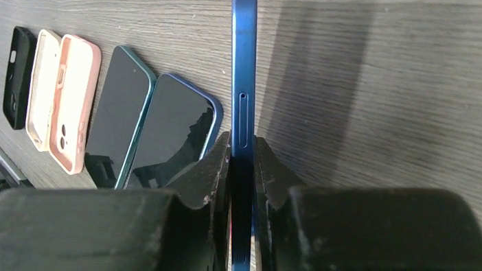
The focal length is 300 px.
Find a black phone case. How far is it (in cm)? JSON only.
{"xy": [23, 44], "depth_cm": 44.6}
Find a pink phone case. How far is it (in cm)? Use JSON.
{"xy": [80, 61], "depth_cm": 33.3}
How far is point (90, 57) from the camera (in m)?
0.305
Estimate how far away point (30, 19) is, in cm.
43.9
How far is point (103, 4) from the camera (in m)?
0.307
